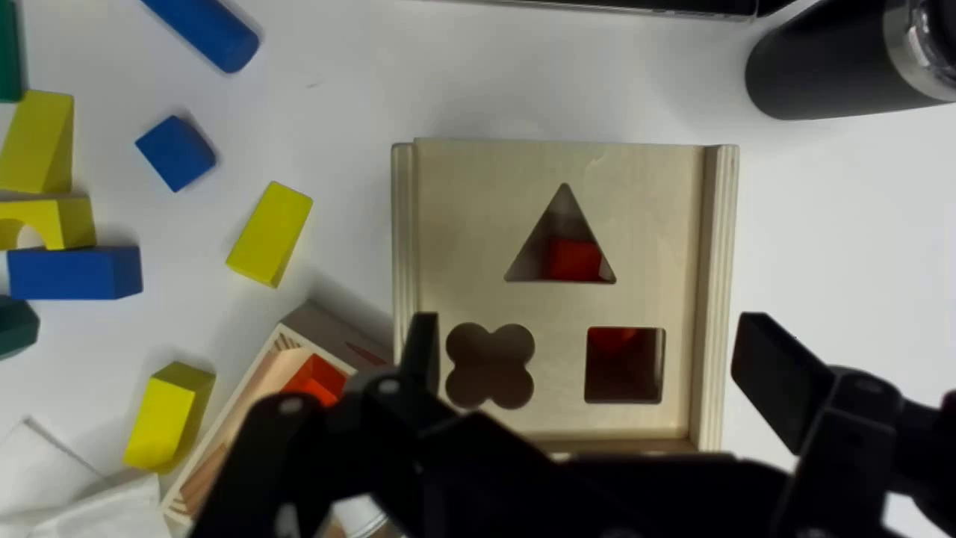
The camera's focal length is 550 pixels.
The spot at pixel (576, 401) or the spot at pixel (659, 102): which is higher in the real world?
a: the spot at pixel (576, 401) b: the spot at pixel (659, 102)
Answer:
a
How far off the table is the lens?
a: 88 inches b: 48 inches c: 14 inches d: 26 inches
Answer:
c
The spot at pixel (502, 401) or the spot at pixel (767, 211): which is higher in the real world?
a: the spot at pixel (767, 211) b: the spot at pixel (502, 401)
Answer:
b
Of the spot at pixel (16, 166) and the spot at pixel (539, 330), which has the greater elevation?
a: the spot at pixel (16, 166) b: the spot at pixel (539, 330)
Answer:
b
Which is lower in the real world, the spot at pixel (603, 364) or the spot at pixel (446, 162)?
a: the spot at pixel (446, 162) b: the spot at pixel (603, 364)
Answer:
b
